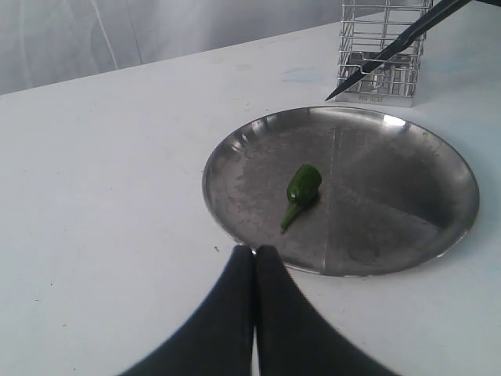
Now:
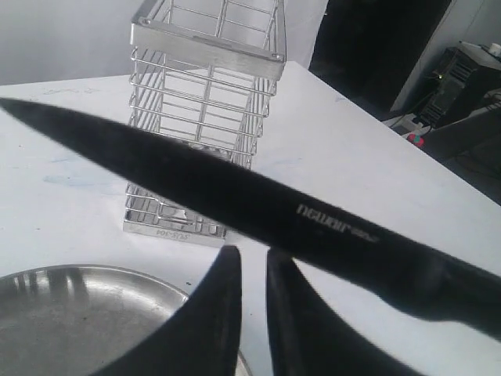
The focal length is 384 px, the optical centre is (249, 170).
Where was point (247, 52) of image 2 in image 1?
out of view
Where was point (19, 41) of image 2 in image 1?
[245, 14]
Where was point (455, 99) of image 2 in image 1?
out of view
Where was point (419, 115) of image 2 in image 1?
out of view
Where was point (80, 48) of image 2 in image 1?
[282, 14]
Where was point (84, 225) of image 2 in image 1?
[313, 98]
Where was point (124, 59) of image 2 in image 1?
[312, 18]
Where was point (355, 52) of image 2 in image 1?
out of view
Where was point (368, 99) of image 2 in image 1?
out of view
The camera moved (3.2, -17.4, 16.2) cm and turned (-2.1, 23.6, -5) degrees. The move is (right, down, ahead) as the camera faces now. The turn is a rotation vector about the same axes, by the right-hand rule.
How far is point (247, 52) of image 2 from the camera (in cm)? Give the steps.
Same point in image 1: out of view, so can't triangulate
Estimated depth ~ 24.8 cm
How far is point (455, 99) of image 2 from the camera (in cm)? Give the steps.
Same point in image 1: out of view, so can't triangulate
Estimated depth ~ 204.5 cm
